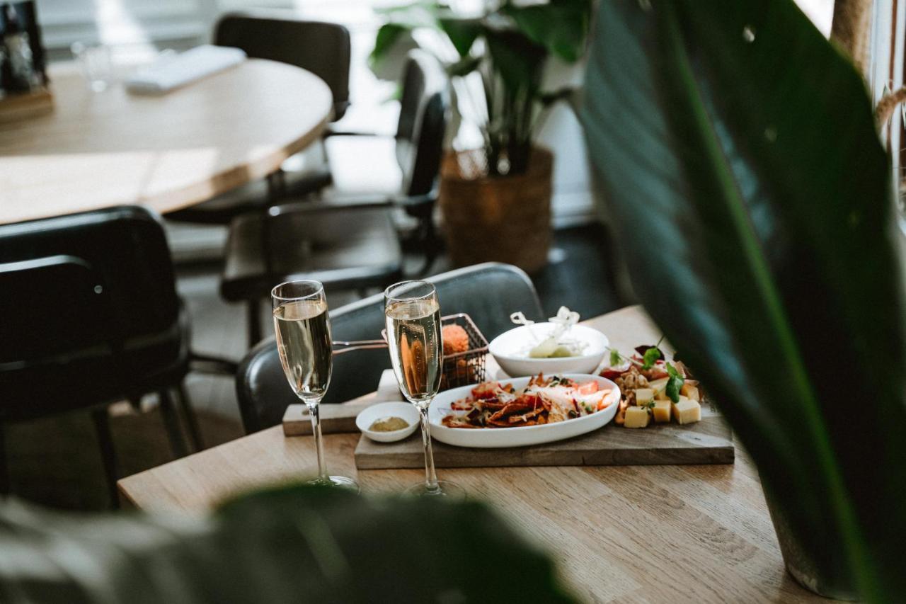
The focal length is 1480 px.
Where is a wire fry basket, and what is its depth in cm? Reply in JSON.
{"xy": [451, 364], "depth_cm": 175.5}
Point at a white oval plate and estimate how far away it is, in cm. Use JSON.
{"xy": [517, 432], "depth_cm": 162.0}
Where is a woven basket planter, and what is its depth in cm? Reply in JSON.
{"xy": [497, 212], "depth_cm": 385.7}
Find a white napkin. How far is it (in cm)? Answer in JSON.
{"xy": [183, 69], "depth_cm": 325.3}
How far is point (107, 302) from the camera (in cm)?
223.8
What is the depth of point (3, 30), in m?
3.061
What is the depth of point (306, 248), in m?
2.899
